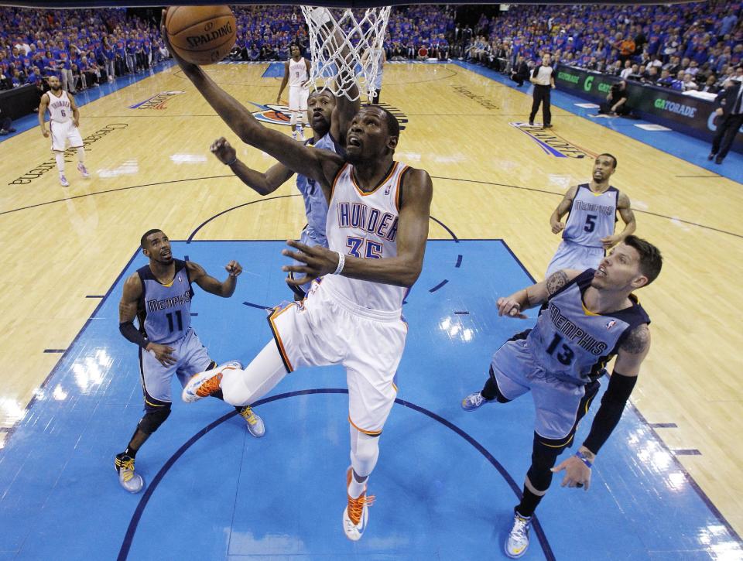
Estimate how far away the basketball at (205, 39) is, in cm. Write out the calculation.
Endpoints: (167, 35), (236, 35)
Real size ≈ 34.3 cm
Size in the image = 236 - 167 = 69 px
Focal length ≈ 500 px
Depth = focal length × real size / size in the image = 500 × 34.3 / 69 = 248.6 cm
